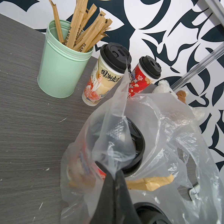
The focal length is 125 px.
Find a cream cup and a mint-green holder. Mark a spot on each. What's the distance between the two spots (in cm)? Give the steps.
Cream cup: at (105, 77), depth ~ 31.1 cm
Mint-green holder: at (61, 69), depth ~ 28.5 cm
Difference across the image ~ 9.8 cm
Depth difference = 31.1 - 28.5 = 2.6 cm
Total distance = sqrt(difference across the image**2 + depth difference**2) = sqrt(9.8**2 + 2.6**2) = 10.1 cm
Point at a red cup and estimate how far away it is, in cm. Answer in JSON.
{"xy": [140, 77], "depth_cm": 40.3}
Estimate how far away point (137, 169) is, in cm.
16.4
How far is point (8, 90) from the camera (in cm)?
29.3
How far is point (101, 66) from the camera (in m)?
0.295
